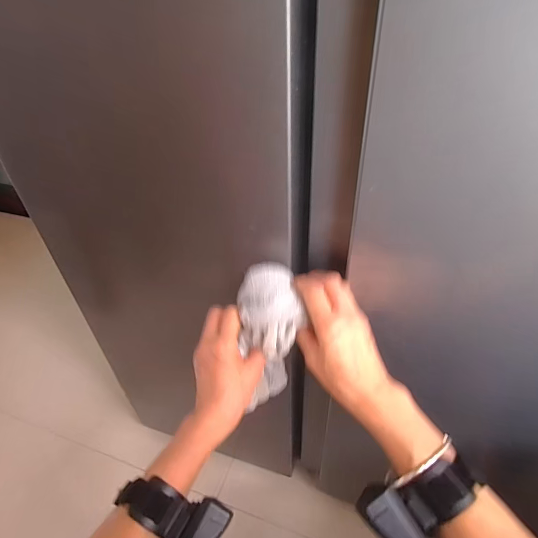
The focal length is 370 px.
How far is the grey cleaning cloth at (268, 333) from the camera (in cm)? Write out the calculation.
Endpoints: (269, 262), (275, 396)
True size ≈ 15.6 cm
Apparent size = √((275 − 269)² + (396 − 262)²) = 134 px
Distance from the camera = focal length × true size ÷ apparent size = 370 × 15.6 ÷ 134 = 43.1 cm
